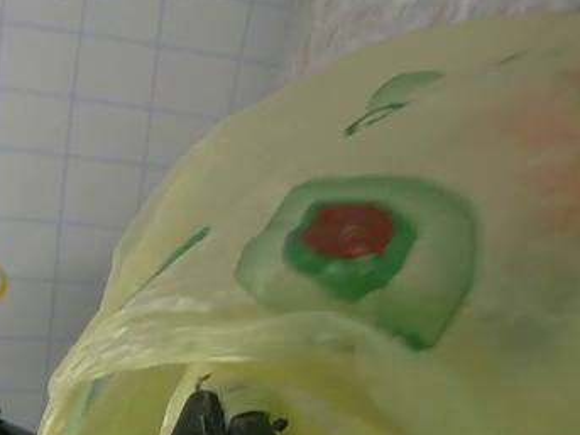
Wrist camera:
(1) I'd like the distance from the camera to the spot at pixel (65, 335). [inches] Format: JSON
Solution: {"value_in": 30.3}
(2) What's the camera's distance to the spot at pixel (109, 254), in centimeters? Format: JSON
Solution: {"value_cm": 76.0}
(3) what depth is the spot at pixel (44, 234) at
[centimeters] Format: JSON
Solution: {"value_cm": 72.8}
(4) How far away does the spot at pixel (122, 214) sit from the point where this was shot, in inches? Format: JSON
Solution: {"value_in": 29.6}
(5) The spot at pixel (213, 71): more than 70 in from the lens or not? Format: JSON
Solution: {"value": false}
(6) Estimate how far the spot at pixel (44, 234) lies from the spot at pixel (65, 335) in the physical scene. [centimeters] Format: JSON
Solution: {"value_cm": 12.9}
